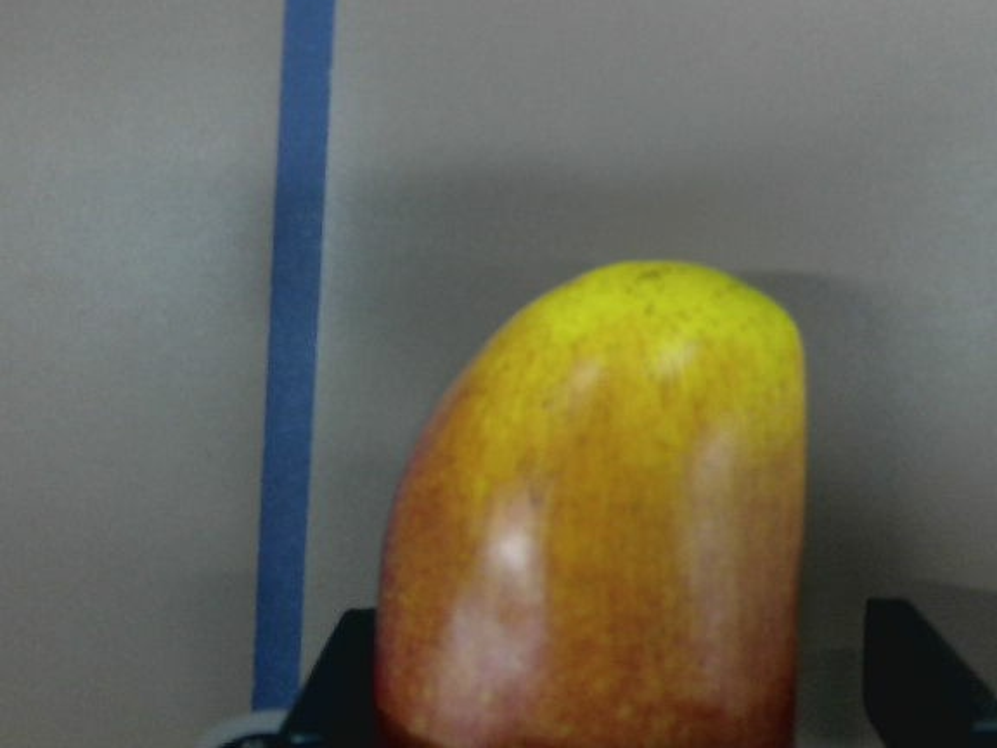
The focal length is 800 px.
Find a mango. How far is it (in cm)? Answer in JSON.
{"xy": [606, 523], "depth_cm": 10.1}
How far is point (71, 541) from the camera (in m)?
0.17
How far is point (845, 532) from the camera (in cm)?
14.9
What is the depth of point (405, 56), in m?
0.15
